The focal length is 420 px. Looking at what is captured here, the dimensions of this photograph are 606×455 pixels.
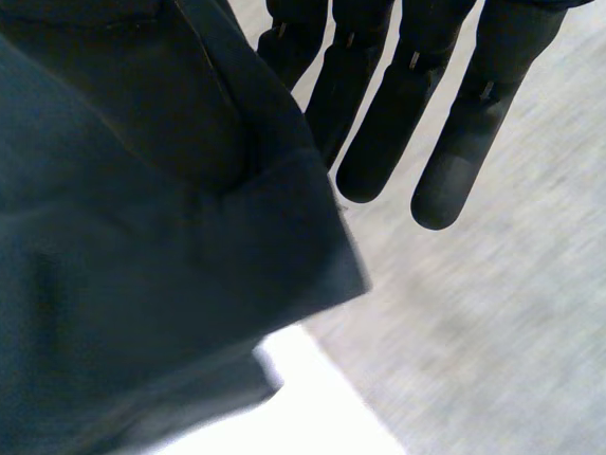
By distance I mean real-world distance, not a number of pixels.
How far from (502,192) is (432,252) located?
4.49 inches

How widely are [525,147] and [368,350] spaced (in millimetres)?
322

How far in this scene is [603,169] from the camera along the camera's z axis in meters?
0.487

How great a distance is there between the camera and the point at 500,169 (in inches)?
20.13

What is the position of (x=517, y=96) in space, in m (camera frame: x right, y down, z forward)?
(0.266, -0.162, 0.506)

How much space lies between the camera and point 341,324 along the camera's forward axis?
551 mm

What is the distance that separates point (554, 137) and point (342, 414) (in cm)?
43.1

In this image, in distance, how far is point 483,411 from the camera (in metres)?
0.520

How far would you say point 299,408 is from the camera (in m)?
0.439

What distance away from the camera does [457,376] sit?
526 mm

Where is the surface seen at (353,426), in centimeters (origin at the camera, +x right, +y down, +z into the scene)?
(6.4, 25.0, 52.8)

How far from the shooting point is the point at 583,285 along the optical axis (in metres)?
0.494

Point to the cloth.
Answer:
[110, 314]

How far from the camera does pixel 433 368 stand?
532mm

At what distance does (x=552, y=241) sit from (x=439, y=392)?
23.3cm
